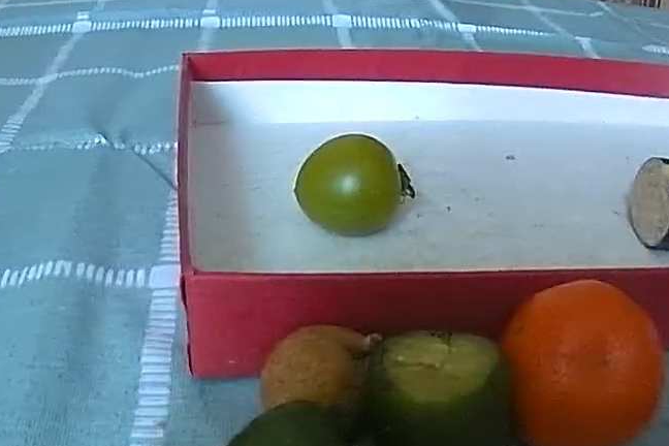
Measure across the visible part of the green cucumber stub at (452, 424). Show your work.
Actual size ≈ 3.1 cm
Endpoints: (371, 424), (511, 424)
Size in the image = 511 − 371 = 140 px
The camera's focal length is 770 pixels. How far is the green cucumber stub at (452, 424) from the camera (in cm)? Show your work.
Depth = focal length × actual size / size in the image = 770 × 3.1 / 140 = 17.1 cm
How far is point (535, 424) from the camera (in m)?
0.172
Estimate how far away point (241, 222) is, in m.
0.270
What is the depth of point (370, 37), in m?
0.489
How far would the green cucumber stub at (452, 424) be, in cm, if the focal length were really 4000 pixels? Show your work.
Depth = focal length × actual size / size in the image = 4000 × 3.1 / 140 = 88.6 cm
